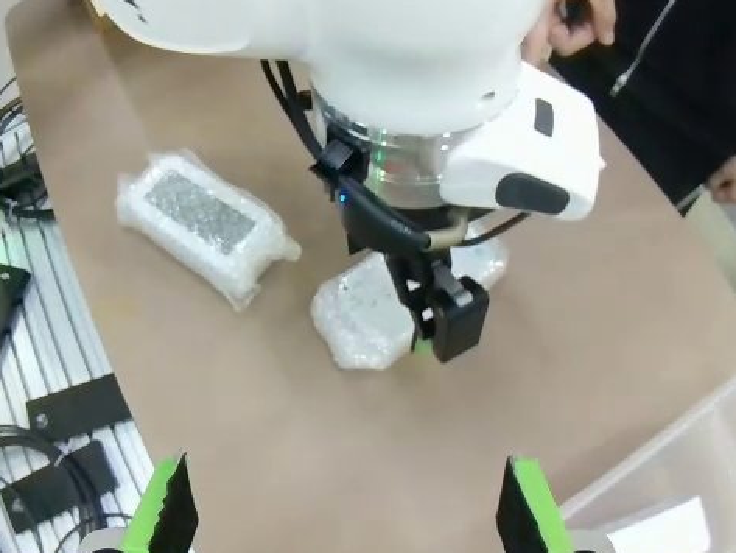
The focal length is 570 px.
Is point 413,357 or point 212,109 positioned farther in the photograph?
point 212,109

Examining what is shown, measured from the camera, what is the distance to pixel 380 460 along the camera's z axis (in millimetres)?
456

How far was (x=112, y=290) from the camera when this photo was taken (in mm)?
540

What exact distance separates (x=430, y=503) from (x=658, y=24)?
1.948 ft

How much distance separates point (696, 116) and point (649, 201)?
19.9 cm

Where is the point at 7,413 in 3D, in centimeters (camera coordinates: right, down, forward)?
(-43.8, 16.4, 58.0)

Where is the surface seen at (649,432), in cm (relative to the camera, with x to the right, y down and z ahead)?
(25.3, 13.2, 44.9)

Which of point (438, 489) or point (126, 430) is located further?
point (126, 430)

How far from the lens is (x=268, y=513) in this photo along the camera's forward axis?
442 mm

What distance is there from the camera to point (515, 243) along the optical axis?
1.746 feet

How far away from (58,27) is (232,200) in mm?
533

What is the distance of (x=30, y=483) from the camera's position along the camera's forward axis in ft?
1.80

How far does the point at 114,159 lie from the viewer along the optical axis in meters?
0.61

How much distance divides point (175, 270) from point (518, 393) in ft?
1.14

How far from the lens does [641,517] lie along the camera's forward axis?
386mm

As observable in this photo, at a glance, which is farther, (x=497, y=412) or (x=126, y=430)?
(x=126, y=430)

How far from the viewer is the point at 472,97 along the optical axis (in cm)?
19.8
